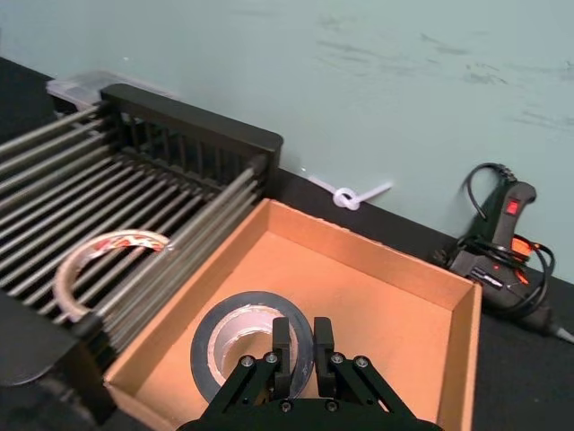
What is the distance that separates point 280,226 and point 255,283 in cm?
6.6

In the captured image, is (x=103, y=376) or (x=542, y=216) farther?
(x=542, y=216)

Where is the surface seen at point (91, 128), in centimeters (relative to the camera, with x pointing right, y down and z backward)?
(-20.8, -9.7, -37.0)

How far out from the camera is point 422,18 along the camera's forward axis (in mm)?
283

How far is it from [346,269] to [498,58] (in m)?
0.212

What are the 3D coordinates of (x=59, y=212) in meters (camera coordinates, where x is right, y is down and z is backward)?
(-0.219, -0.008, -0.334)

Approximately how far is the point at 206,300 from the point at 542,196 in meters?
0.308

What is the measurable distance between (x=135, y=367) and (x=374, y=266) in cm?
20.7

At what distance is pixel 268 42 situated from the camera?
1.190 feet

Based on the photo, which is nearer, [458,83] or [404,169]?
[458,83]

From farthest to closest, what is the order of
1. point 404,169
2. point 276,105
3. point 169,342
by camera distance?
1. point 276,105
2. point 404,169
3. point 169,342

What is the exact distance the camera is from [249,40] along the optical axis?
372 mm

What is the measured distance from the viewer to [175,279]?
247mm

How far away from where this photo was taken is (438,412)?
240 millimetres

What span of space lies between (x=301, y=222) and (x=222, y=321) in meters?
0.165

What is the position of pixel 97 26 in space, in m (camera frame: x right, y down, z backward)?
(-0.264, -0.267, -0.481)

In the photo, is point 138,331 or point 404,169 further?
point 404,169

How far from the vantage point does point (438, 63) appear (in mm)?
295

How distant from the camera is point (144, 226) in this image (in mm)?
332

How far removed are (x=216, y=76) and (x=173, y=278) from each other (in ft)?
0.904

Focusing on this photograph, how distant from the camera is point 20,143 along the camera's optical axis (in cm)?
30.8

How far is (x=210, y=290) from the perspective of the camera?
285mm

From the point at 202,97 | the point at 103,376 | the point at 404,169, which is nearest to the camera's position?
the point at 103,376
